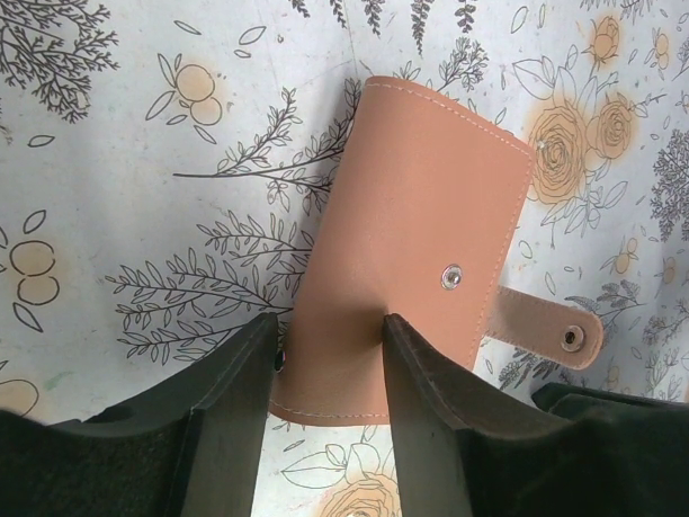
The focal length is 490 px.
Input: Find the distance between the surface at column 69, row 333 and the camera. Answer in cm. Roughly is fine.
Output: Roughly 12 centimeters.
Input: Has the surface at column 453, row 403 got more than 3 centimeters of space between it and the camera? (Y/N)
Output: Y.
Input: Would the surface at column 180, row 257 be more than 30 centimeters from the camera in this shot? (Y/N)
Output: N.
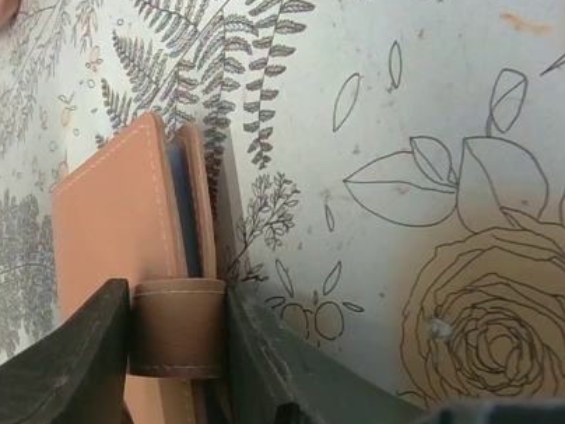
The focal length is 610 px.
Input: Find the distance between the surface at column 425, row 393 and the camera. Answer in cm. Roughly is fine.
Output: Roughly 11 centimeters.
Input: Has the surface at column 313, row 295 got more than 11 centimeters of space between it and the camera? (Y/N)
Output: Y.
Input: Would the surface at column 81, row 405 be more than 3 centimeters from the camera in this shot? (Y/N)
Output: Y.
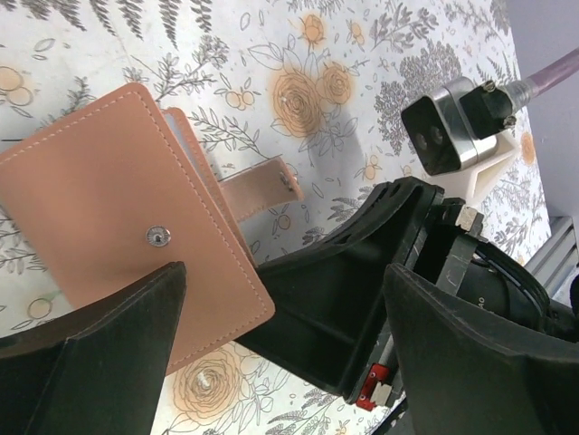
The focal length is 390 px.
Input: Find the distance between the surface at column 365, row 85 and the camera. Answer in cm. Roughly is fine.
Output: Roughly 29 centimeters.
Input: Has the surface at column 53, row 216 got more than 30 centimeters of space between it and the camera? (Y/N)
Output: N.
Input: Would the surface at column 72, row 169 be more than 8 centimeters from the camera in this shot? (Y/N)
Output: Y.
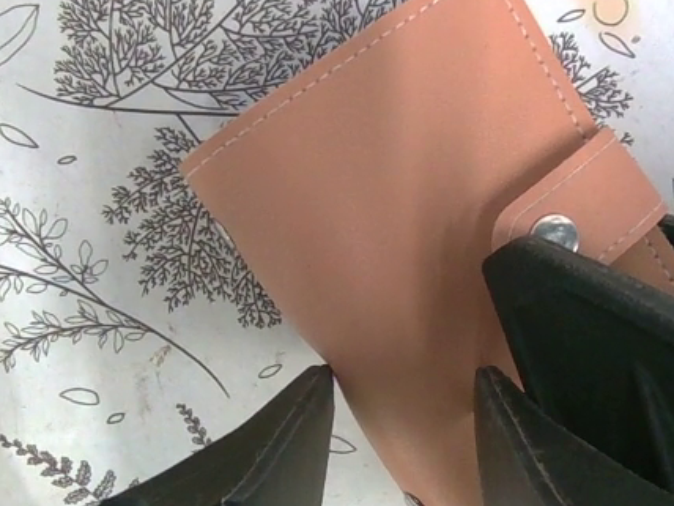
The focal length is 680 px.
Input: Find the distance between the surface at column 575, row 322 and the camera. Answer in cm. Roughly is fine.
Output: Roughly 11 centimeters.
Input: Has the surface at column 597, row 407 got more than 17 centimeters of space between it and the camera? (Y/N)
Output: N.
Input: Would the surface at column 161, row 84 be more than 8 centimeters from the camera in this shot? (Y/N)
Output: Y.
